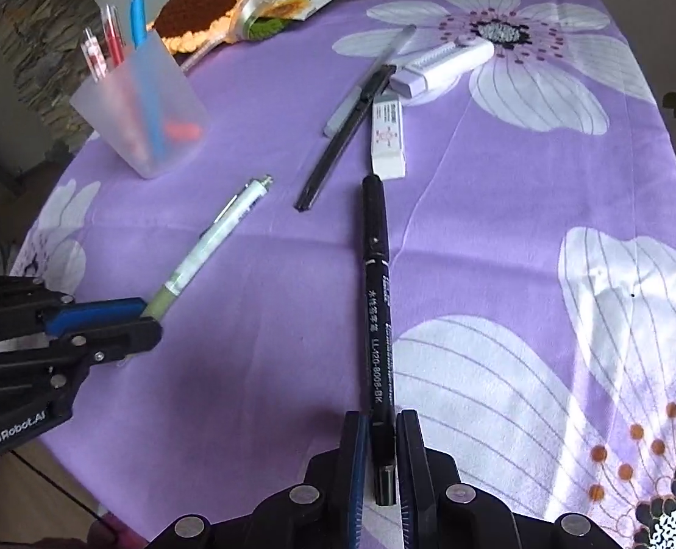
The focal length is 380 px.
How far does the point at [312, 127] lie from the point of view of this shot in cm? 22.5
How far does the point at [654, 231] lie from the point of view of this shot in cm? 12.4
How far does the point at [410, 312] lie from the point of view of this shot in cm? 14.3
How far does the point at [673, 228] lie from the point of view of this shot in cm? 12.1
